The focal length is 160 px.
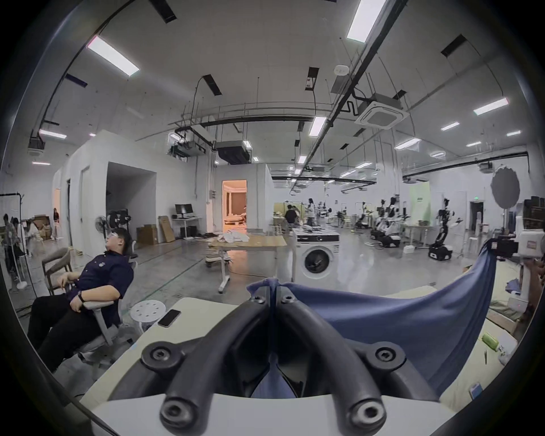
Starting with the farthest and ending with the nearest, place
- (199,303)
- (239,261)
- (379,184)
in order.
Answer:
(379,184) → (239,261) → (199,303)

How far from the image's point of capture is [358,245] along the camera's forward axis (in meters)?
4.679

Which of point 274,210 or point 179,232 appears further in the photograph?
point 274,210

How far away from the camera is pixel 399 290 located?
5.819 ft

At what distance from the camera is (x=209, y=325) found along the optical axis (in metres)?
0.695

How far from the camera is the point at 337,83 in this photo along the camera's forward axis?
374.8 centimetres

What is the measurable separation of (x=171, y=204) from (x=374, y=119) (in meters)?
6.705

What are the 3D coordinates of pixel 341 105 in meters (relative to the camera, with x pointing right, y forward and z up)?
(1.614, 2.977, 2.664)

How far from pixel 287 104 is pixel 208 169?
415.6cm

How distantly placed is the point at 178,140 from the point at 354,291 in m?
7.000

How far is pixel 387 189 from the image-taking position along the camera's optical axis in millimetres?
5895

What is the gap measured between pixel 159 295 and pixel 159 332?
159.5cm

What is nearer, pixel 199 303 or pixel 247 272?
pixel 199 303

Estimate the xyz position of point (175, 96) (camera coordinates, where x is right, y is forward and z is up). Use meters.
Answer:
(-3.584, 4.090, 4.484)

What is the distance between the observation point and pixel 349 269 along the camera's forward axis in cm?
282.8

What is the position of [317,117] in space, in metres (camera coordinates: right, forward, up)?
(1.109, 3.394, 2.499)

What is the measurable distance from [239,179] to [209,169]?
1429 mm

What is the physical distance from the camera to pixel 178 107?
186.69 inches

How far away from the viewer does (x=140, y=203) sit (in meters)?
4.288

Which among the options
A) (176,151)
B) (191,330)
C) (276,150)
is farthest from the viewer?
(276,150)

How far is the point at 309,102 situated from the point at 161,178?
605.4 cm

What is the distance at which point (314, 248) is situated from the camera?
2.026 m

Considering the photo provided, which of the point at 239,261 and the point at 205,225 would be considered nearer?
the point at 239,261
